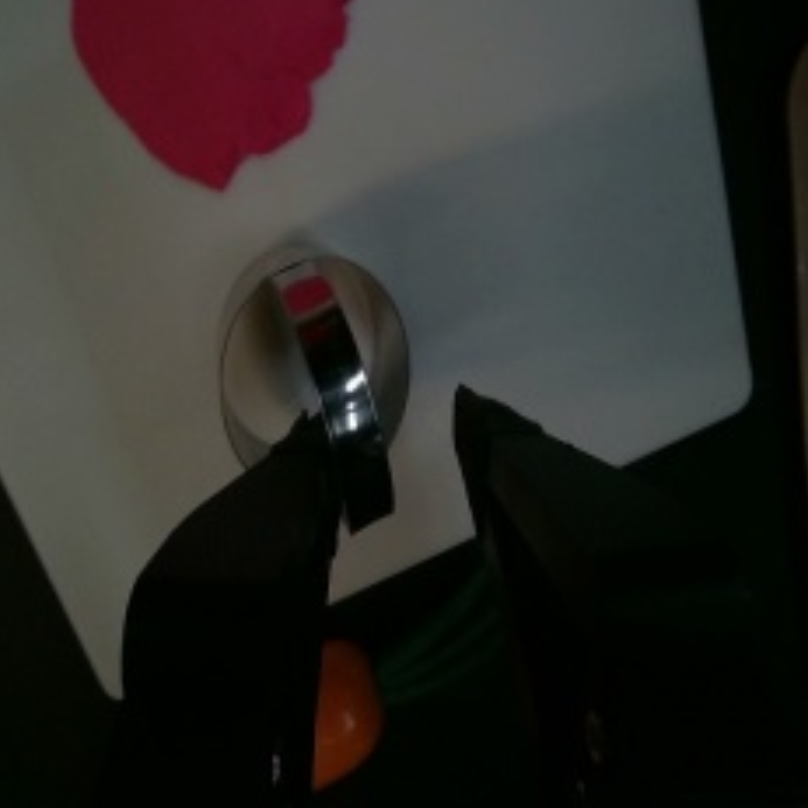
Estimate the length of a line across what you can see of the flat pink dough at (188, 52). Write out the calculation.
Physical span ~ 7.7 cm
Endpoints: (78, 52), (334, 52)
Span in pixels = 334 - 78 = 256 px
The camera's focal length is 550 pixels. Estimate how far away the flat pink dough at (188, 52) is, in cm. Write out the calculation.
Depth = focal length * physical span / span in pixels = 550 * 7.7 / 256 = 16.5 cm
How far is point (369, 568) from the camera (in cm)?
20.3
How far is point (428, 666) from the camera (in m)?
0.212
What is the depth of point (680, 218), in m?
0.185
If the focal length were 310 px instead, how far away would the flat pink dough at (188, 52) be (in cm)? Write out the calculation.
Depth = focal length * physical span / span in pixels = 310 * 7.7 / 256 = 9.3 cm
